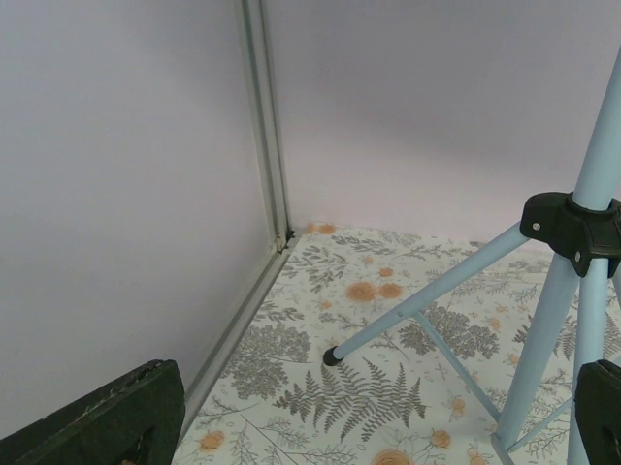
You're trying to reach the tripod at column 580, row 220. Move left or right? Going by the photo, right.
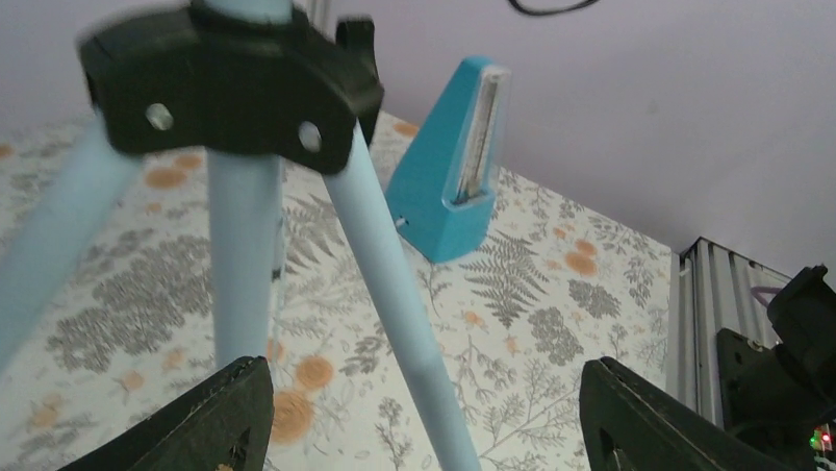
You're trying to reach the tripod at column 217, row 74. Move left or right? Going by the photo, left.
